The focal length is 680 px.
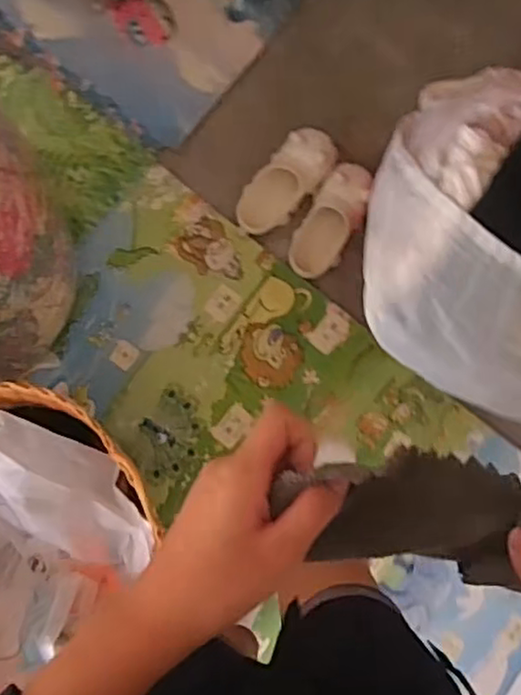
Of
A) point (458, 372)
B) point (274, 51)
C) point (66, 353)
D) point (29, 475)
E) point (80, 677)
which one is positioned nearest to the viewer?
point (80, 677)

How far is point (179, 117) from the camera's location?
1.336 m

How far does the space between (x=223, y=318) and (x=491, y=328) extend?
0.516 m

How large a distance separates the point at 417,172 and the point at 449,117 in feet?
0.306

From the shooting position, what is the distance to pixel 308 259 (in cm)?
131.0

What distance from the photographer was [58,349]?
1.245m

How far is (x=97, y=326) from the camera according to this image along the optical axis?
1.274m

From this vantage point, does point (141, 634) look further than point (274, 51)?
No

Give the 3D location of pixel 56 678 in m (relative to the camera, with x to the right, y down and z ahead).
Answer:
(-0.093, 0.152, 0.302)

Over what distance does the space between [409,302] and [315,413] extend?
0.375 meters

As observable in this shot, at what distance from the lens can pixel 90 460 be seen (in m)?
0.976

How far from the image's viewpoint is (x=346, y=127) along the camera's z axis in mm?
1366

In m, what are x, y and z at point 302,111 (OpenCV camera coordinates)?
(0.084, -0.460, 1.362)

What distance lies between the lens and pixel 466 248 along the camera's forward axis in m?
0.962

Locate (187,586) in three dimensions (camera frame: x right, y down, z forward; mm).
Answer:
(-35, 116, 320)

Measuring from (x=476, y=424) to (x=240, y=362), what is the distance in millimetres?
477

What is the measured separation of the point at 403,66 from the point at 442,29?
0.110 m

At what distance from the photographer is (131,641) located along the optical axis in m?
0.313

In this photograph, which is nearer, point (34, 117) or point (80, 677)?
point (80, 677)

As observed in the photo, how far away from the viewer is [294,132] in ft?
4.260

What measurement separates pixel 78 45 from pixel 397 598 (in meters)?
1.225

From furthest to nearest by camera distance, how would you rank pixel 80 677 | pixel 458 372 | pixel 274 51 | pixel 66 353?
pixel 274 51 → pixel 66 353 → pixel 458 372 → pixel 80 677

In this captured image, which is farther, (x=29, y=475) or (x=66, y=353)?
(x=66, y=353)
